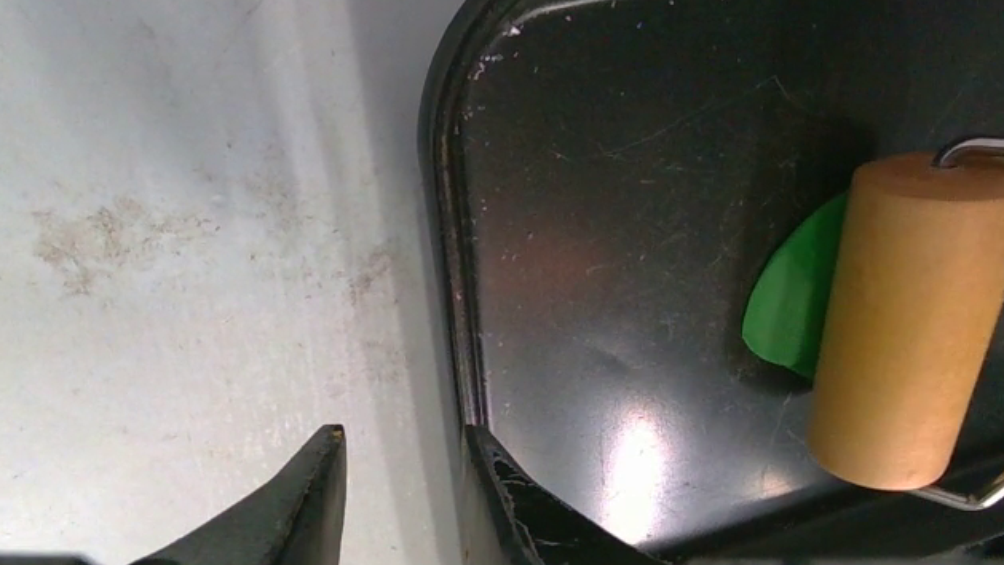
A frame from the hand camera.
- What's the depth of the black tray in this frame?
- 17.5 cm
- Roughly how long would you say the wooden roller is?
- 9.7 cm
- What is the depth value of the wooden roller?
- 17.0 cm
